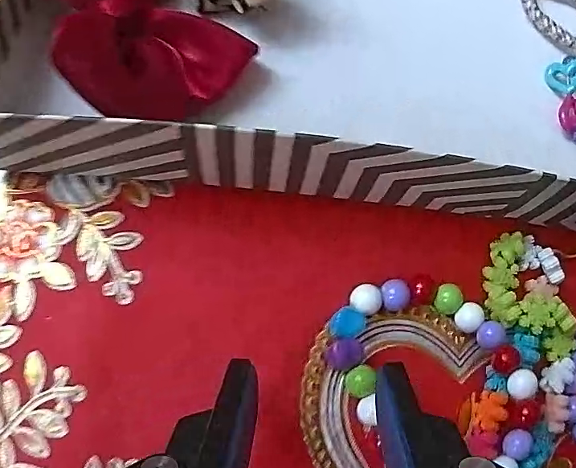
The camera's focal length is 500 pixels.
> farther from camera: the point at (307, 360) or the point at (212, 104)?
The point at (212, 104)
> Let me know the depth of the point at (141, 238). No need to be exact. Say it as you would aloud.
One hundred fifty-four millimetres
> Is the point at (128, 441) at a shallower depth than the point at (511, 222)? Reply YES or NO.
YES
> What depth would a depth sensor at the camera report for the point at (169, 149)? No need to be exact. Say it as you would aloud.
One hundred thirty-five millimetres
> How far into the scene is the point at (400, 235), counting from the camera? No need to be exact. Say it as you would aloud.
One hundred sixty-two millimetres
